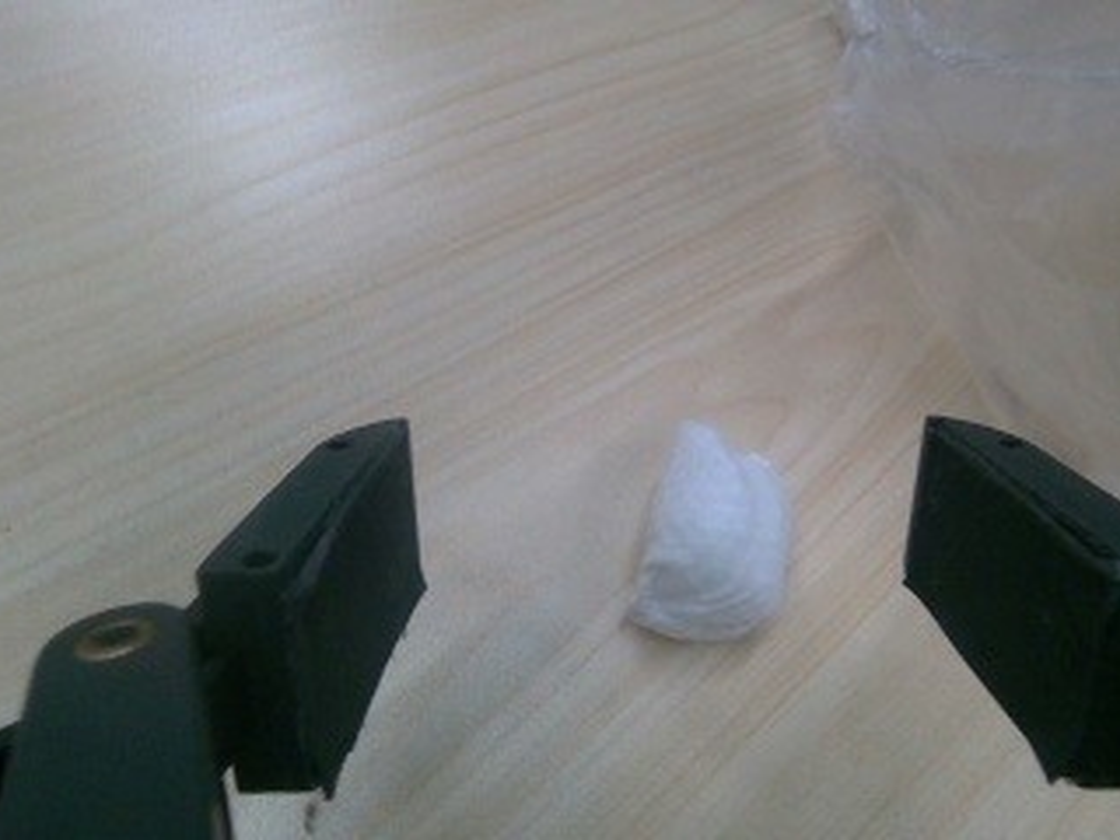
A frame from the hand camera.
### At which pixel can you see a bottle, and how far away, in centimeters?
Not found

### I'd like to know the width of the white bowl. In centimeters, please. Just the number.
No white bowl in this image

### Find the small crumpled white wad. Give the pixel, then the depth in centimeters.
x=708, y=533, 13.9 cm

